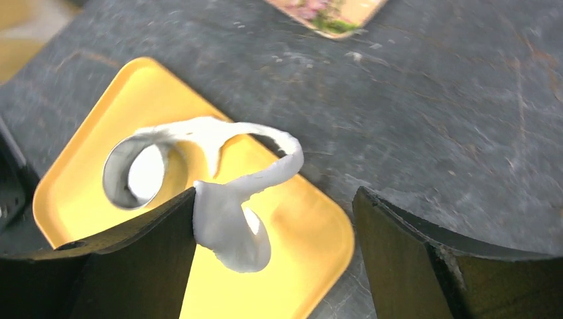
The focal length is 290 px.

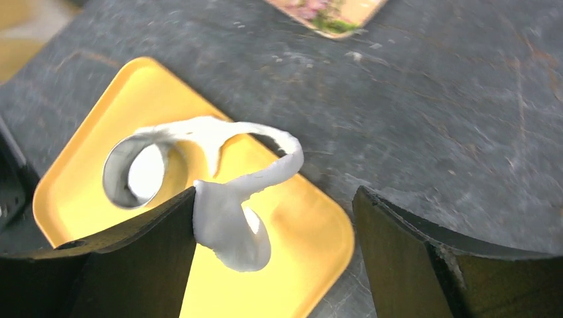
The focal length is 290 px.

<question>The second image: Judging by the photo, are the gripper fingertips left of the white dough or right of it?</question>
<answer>Right</answer>
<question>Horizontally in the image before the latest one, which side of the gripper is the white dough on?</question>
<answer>Left</answer>
